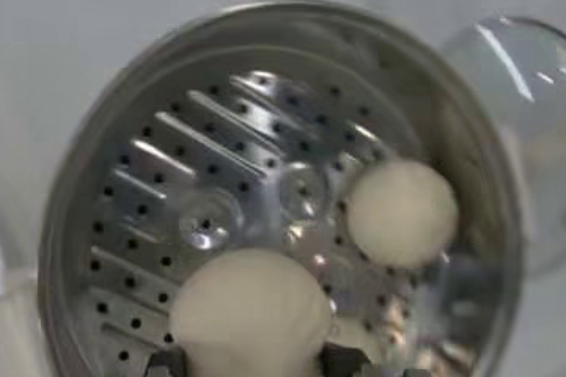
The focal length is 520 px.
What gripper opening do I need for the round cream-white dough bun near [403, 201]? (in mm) 74
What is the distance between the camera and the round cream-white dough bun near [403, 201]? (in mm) 342
